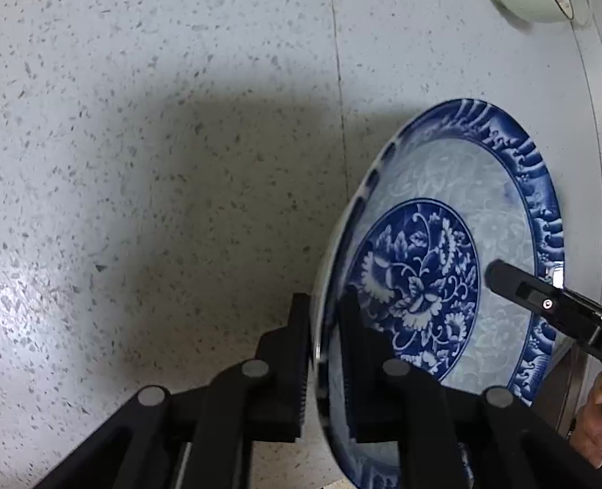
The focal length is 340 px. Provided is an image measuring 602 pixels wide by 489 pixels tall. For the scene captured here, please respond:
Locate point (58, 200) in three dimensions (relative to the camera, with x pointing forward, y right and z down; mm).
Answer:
(90, -80, -12)

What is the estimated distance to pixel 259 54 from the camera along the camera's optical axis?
4.72 inches

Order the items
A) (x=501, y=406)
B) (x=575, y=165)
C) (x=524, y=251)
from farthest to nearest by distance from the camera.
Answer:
(x=575, y=165) > (x=524, y=251) > (x=501, y=406)

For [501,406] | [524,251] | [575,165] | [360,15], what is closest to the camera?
[501,406]

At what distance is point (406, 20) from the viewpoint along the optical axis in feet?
0.52

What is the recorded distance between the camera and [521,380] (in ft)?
0.55

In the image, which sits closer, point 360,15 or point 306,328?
point 306,328

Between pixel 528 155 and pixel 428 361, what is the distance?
0.13 metres

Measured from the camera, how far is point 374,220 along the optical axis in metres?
0.14

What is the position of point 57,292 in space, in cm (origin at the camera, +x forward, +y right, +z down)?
(9.1, -8.1, 1.8)

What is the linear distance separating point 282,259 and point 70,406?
0.10 metres

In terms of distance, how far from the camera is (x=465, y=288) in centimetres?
16.9

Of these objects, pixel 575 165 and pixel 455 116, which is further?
pixel 575 165

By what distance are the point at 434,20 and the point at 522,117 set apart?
0.12m

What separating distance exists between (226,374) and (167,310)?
0.04m

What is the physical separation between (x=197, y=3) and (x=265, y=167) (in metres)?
0.07

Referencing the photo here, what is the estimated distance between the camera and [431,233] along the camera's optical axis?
15.6 centimetres

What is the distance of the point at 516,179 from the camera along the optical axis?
16.5 cm

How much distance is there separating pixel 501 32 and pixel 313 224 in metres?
0.26

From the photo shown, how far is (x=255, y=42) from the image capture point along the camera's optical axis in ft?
0.39

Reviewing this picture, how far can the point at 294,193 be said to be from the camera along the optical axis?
131mm

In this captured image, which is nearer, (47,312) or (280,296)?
(47,312)

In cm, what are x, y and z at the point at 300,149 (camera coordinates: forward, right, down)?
(13.1, -0.1, -3.8)
